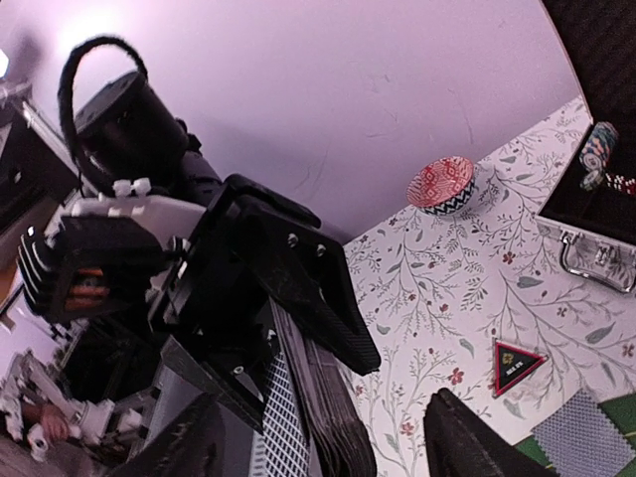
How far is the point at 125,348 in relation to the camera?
10.219 feet

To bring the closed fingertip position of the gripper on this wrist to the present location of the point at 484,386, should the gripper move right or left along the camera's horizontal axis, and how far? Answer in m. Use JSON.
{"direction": "right", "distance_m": 0.165}

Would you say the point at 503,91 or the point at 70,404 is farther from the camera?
the point at 70,404

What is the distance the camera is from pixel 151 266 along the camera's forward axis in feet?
0.401

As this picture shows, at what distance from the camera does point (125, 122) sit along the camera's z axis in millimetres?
155

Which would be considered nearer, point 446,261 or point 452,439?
point 452,439

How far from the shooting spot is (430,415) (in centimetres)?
8.0

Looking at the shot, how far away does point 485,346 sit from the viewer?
1.065 ft

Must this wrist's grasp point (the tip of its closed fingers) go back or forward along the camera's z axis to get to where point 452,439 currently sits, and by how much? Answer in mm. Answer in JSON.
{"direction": "back", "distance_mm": 27}

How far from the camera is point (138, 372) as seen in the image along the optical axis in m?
3.046

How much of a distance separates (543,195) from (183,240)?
0.455 m

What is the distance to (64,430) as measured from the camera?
2.095 ft

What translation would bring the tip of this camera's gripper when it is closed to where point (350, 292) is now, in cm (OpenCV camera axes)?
(1.3, -2.6, 6.2)

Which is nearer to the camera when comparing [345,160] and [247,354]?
[247,354]

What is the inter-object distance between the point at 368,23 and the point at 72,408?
1.196 meters

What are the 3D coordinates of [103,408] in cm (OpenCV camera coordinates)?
(-65.5, 52.1, 79.1)

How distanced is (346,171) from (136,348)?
3.489 metres

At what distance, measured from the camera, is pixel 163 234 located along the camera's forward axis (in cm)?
14.4

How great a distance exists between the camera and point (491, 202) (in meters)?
0.465

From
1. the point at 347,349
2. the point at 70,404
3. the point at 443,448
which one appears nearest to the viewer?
the point at 443,448

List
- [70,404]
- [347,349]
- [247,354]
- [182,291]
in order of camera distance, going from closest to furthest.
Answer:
[347,349]
[182,291]
[247,354]
[70,404]

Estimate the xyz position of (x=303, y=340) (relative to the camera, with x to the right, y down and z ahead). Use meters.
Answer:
(-0.006, 0.038, 0.122)

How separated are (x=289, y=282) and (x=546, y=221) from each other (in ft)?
1.138

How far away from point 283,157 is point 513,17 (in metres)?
0.514

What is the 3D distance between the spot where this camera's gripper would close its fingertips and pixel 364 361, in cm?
3.1

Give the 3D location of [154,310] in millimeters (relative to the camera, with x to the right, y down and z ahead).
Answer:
(-90, 40, 167)

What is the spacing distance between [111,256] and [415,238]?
48.1 cm
